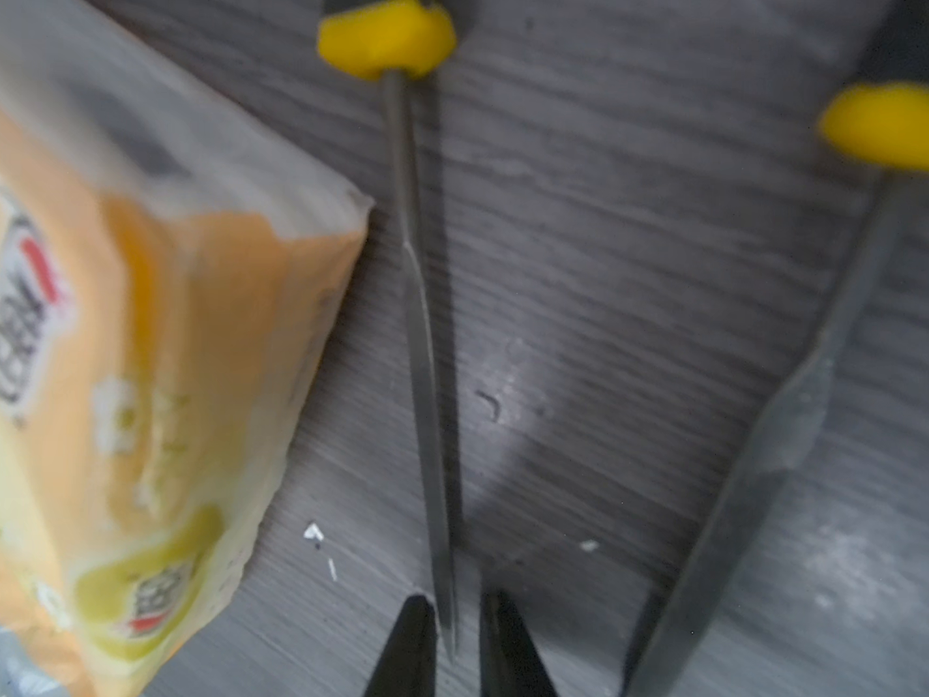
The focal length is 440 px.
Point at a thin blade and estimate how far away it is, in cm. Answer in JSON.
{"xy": [397, 113], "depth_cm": 6.0}
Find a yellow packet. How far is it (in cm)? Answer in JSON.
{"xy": [84, 265], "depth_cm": 4.5}
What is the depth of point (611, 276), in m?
0.059
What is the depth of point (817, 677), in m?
0.068
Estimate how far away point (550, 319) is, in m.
0.064
